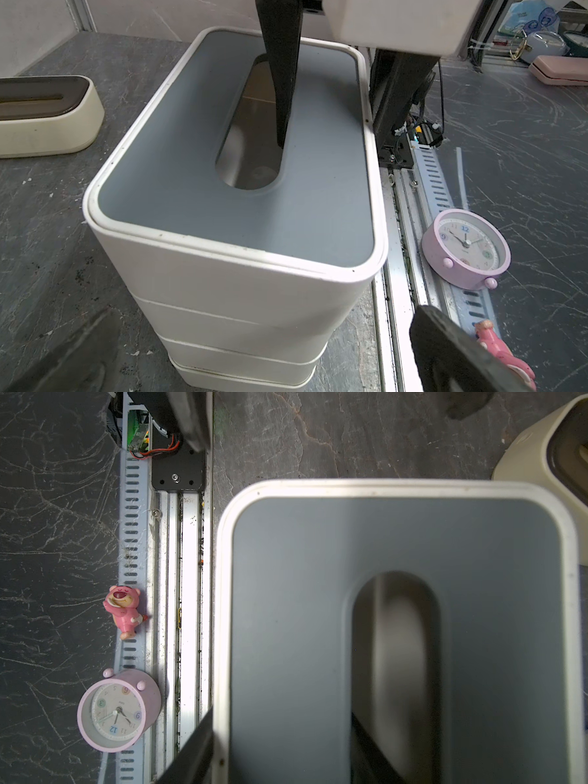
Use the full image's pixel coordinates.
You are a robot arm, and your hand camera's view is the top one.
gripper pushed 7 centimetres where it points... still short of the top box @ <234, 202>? no
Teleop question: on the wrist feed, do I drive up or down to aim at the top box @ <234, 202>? up
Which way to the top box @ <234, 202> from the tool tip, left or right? left
